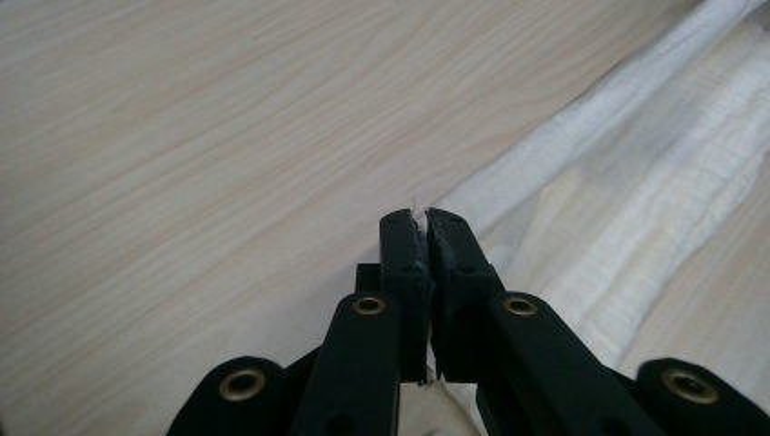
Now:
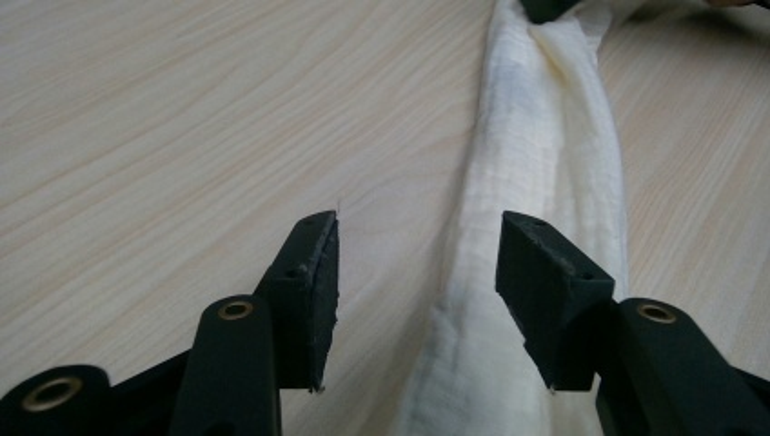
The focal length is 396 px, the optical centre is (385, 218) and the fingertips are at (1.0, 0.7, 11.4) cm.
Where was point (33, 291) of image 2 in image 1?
[135, 249]
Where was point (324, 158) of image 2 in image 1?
[382, 150]
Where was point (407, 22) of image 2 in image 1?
[465, 27]
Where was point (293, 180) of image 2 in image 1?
[353, 168]
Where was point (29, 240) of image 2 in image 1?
[132, 207]
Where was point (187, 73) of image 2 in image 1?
[264, 70]
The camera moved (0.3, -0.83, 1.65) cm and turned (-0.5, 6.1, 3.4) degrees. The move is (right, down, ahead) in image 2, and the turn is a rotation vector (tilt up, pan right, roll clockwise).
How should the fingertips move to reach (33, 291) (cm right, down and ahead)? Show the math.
In image 1: (135, 249)
Lens distortion: small
With the camera's turn undone = (135, 249) rotated by (0.5, -6.1, -3.4) degrees = (74, 265)
Disparity in x = 74 - 33 = 41 px
Pixels from centre = 74 - 385 = -311 px
Depth = (focal length * move right - pixels from centre * move ahead) / disparity = (396 * 0.3 - (-311) * 1.65) / 41 = (118.8 - (-513.15)) / 41 = 631.95 / 41 = 15.4 cm
Right of the camera = (x - centre x) * depth / focal length = (33 - 385) * 15.4 / 396 = -13.7 cm
Down from the camera = (y - centre y) * depth / focal length = (291 - 218) * 15.4 / 396 = 2.8 cm
From the fingertips = (right, down, depth) - fingertips = (-13.7, 2.8, 15.4) - (1.0, 0.7, 11.4) = (-14.7, 2.1, 4.0) cm
Between the fingers? no
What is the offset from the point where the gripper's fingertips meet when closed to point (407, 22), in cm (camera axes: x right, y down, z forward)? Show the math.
In image 1: (465, 27)
Lens distortion: small
With the camera's turn undone = (465, 27) rotated by (0.5, -6.1, -3.4) degrees = (411, 22)
Disparity in x = 411 - 407 = 4 px, too small to triangulate
Depth: about 25.4 cm
Right of the camera = (x - centre x) * depth / focal length = (407 - 385) * 25.4 / 396 = 1.4 cm
Down from the camera = (y - centre y) * depth / focal length = (22 - 218) * 25.4 / 396 = -12.6 cm
From the fingertips = (right, down, depth) - fingertips = (1.4, -12.6, 25.4) - (1.0, 0.7, 11.4) = (0.4, -13.3, 14.0) cm
Between the fingers? no
